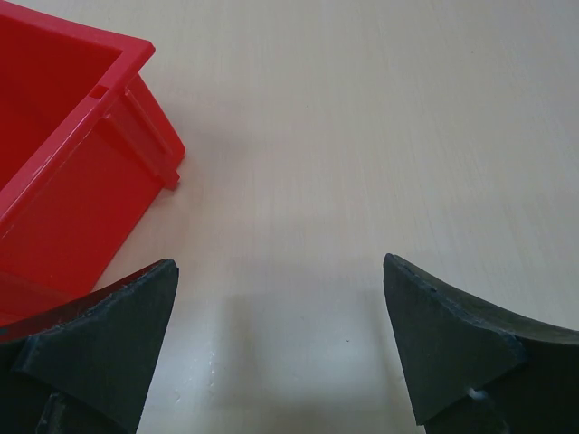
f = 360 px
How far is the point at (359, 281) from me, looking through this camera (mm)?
around 183 mm
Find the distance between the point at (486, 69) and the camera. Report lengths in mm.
around 239 mm
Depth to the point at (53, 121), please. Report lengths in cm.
around 23.9 cm
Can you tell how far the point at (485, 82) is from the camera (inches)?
around 9.2 in
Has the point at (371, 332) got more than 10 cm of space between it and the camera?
yes
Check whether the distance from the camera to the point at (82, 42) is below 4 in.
no
